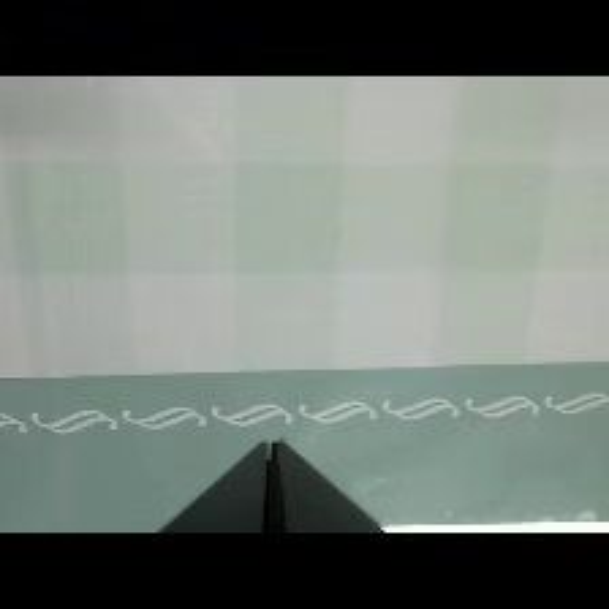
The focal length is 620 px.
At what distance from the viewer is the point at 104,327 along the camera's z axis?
25.5 cm

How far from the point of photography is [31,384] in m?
0.261

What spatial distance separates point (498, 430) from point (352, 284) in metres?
0.103

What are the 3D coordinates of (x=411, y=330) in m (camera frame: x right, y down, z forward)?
(0.064, -0.003, 0.271)

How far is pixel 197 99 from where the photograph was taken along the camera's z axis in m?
0.232

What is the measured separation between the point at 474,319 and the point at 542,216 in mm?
50

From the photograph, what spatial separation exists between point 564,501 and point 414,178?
0.585 ft

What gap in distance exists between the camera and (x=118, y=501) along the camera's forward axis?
0.281 m

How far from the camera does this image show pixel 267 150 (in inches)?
9.46

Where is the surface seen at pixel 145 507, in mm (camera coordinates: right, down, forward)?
(-54, 76, 282)

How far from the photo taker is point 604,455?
0.302 metres

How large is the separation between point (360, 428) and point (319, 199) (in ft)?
0.343

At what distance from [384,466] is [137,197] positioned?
16.3cm

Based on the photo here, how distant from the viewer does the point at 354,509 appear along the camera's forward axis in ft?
0.469

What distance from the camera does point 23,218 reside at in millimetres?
239

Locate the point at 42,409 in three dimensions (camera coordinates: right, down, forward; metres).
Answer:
(-0.094, 0.030, 0.264)

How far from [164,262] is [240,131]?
0.059m

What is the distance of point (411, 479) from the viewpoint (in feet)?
0.967
